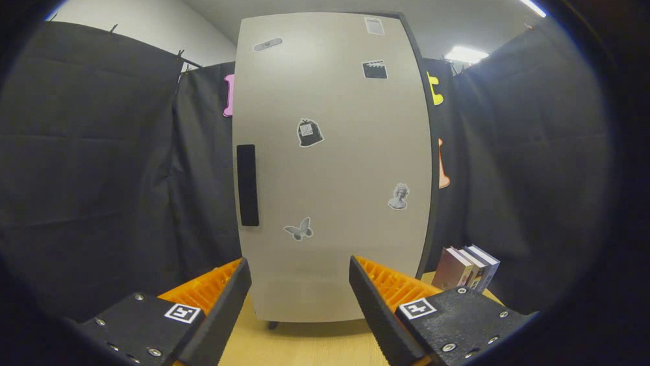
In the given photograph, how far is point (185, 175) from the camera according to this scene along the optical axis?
0.97 m

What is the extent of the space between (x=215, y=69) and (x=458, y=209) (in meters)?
1.68

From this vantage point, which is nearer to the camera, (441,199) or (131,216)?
(131,216)

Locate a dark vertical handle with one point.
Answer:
(248, 184)

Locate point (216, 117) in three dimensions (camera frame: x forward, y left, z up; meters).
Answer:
(1.007, 0.589, 0.411)

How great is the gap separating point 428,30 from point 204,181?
3.18m

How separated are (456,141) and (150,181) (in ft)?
5.47

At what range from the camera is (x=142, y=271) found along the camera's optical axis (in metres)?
0.70

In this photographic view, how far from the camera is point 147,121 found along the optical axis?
80.6 cm

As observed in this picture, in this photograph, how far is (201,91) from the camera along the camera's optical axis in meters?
0.97

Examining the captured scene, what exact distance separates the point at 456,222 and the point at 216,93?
1.58m

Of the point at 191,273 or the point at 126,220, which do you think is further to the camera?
the point at 191,273

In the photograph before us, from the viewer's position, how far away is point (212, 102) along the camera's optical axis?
99.7 cm

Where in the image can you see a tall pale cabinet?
(334,162)

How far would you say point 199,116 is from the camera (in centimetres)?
99.0

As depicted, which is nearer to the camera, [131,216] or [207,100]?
[131,216]

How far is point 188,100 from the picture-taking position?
3.182 feet

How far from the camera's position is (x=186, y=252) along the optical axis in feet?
3.21

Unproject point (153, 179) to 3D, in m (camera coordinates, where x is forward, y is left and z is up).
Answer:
(0.890, 0.930, 0.004)

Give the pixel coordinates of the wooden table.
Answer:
(301, 357)
